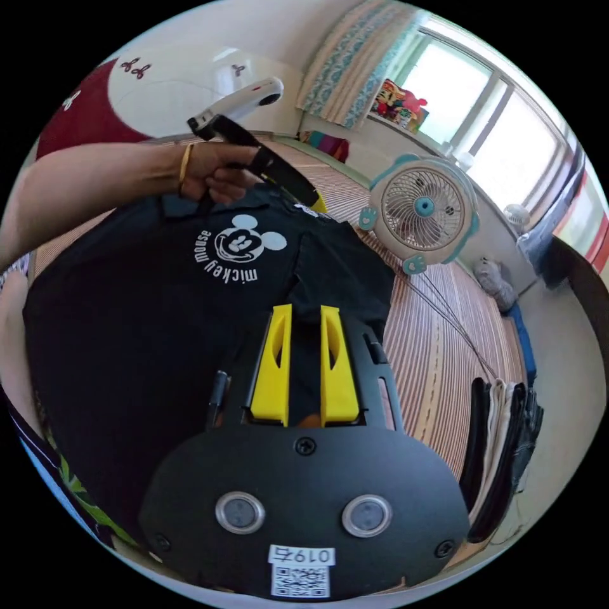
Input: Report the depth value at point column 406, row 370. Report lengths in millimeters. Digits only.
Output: 393
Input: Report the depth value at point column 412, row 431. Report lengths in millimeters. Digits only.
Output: 306
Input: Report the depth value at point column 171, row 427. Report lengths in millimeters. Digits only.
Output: 184
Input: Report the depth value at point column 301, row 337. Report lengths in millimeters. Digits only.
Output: 340
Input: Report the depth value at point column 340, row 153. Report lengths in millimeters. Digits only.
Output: 1568
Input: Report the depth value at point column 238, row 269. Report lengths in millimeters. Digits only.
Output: 361
